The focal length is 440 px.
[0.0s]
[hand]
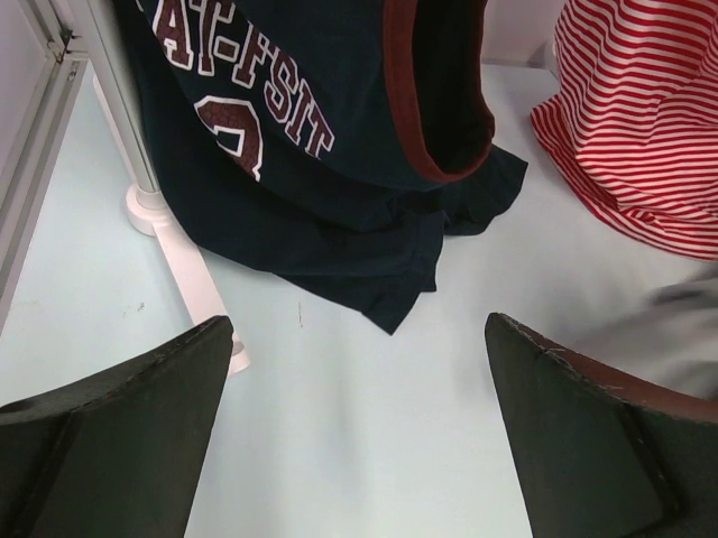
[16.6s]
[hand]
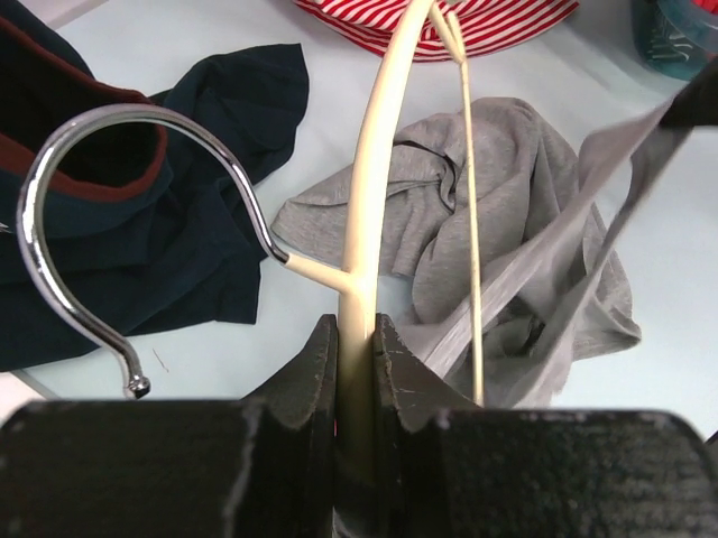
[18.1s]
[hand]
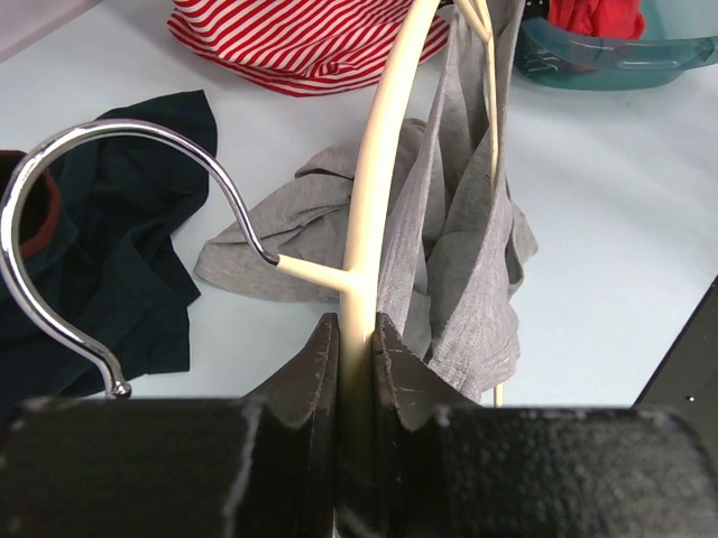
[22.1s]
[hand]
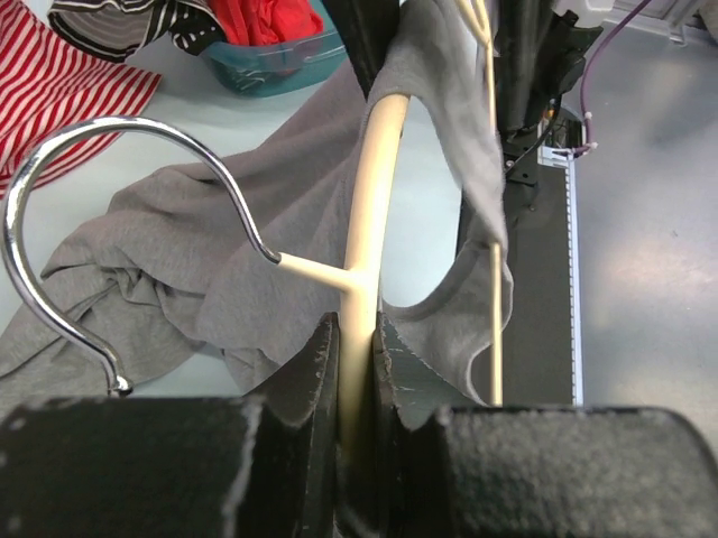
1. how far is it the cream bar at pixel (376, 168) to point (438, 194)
345 millimetres.
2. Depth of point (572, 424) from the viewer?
34 millimetres.
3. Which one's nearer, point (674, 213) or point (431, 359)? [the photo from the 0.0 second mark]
Point (431, 359).
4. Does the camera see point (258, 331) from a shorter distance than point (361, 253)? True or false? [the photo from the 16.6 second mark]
False.
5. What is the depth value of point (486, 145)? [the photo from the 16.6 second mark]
343 millimetres.
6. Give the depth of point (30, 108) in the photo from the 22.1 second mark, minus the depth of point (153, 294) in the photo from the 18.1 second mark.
84 millimetres.
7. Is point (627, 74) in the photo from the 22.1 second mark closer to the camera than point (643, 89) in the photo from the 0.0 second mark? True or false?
False.
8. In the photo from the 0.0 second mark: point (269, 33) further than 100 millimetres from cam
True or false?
True.
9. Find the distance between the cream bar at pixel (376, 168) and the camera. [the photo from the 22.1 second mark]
139 millimetres.
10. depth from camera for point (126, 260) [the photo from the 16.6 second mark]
328 millimetres.
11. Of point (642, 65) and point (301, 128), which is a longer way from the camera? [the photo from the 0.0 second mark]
Point (642, 65).
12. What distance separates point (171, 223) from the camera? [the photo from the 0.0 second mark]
395 millimetres.
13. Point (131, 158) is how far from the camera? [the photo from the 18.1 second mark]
378 millimetres.
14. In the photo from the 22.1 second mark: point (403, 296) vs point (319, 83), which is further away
Point (319, 83).
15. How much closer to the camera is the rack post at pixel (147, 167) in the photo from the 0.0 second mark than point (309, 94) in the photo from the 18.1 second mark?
106 millimetres.
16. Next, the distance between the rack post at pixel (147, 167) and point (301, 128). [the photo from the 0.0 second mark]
140 millimetres.
